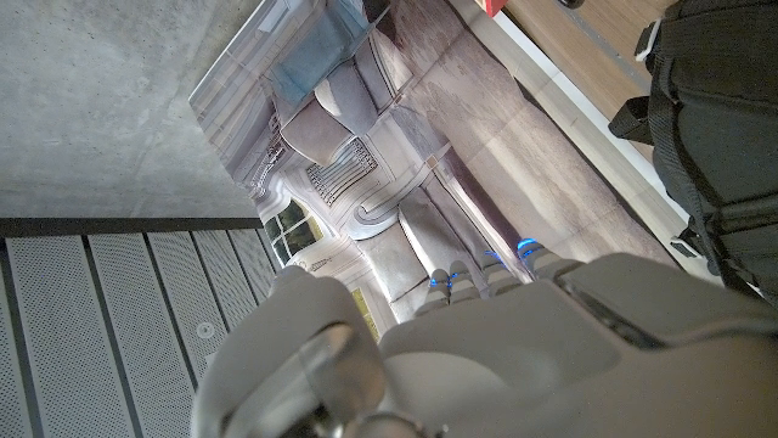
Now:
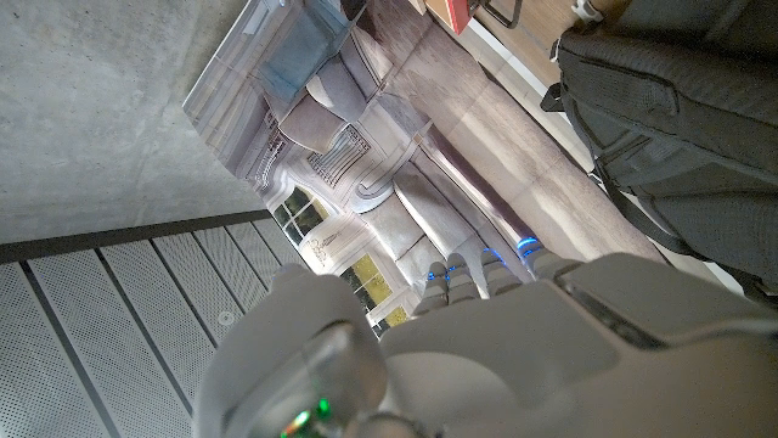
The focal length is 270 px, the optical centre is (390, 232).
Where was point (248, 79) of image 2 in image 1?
[260, 80]
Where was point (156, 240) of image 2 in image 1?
[150, 234]
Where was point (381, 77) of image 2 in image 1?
[397, 87]
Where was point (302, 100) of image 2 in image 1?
[308, 105]
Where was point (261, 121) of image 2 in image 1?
[266, 124]
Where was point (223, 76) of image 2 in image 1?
[233, 73]
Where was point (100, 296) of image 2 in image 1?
[73, 287]
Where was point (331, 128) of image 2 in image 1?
[336, 139]
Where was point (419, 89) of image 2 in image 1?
[440, 105]
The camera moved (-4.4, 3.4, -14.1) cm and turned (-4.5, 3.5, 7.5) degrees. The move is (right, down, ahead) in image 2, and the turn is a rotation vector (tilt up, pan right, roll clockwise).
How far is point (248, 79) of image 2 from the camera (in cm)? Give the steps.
In image 1: (260, 80)
Lens distortion: small, but non-square pixels can throw off triangulation
Depth by eye ≈ 102.3 cm
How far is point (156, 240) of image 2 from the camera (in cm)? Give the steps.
In image 1: (150, 234)
Lens distortion: small
Corrected for the turn = (150, 234) rotated by (4.5, -3.5, -7.5) degrees = (120, 247)
Shift in x = 120 - 156 = -36 px
Pixels from centre = 120 - 390 = -270 px
Depth = (focal length * move right - pixels from centre * move ahead) / shift = (270 * (-4.4) - (-270) * (-14.1)) / (-36) = (-1188 - 3807) / (-36) = -4995 / (-36) = 138.8 cm
